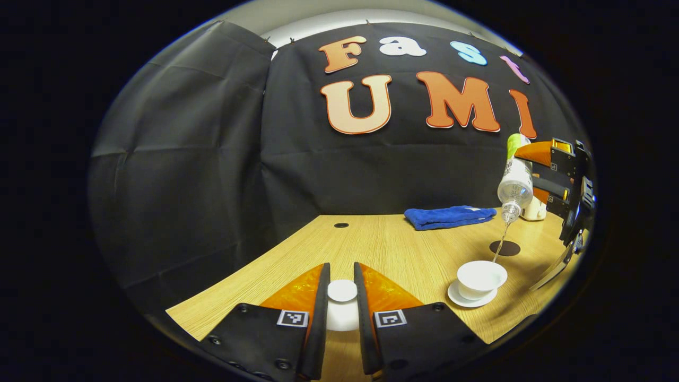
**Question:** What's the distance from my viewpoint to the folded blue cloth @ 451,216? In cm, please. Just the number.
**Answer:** 52.1

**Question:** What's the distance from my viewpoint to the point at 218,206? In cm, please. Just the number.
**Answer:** 47.2

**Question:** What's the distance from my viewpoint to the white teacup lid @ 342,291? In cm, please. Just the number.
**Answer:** 9.9

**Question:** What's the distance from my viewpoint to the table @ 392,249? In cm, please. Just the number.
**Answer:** 41.7

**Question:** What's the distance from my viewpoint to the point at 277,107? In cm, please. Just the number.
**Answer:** 70.6

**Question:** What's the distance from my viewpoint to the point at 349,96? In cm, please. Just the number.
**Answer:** 66.3

